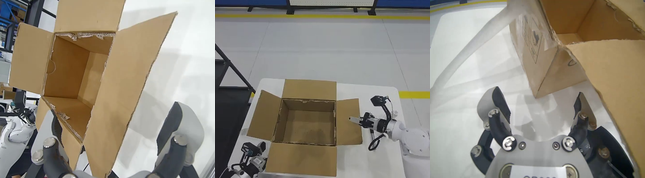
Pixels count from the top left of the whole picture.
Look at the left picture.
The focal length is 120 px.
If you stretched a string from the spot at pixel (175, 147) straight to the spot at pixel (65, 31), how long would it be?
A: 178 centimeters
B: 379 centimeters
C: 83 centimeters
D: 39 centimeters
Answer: D
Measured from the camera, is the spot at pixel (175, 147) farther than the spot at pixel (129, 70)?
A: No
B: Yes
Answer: A
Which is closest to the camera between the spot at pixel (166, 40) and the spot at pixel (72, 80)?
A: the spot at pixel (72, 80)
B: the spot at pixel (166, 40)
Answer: B
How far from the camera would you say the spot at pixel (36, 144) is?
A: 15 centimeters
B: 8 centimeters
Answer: B
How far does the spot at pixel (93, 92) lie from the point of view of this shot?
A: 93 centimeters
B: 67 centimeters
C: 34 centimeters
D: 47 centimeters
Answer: D
